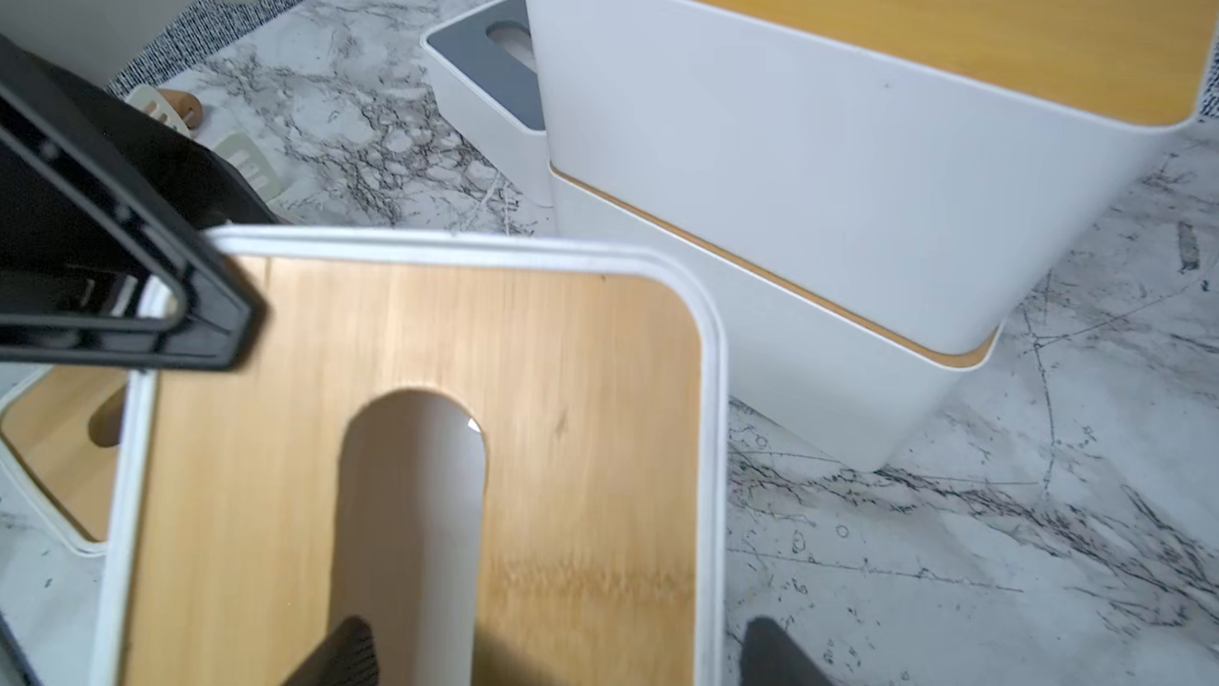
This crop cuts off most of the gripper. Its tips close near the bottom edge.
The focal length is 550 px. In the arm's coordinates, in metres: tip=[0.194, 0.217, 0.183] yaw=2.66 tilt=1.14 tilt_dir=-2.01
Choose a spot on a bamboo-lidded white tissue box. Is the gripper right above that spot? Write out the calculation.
Bamboo-lidded white tissue box: pixel (560, 376)
Where the gripper would land: (567, 662)
Gap right in the image ≈ 0.000 m
Gap up in the image ≈ 0.041 m
Image right, in the arm's axes = (cos(yaw), sin(yaw)) = (cos(2.66), sin(2.66)) = (-0.886, 0.463)
Image up, in the arm's axes = (-sin(yaw), cos(yaw)) = (-0.463, -0.886)
Move = gap right · image right + gap up · image up = 0.000 · (-0.886, 0.463) + 0.041 · (-0.463, -0.886) = (-0.019, -0.036) m
New position = tip + move = (0.194, 0.217) + (-0.019, -0.036) = (0.175, 0.181) m
Distance to move = √((-0.019)² + (-0.036)²) = 0.041 m
Lined up (within 0.02 m)? 0.041 ≥ 0.02, so no
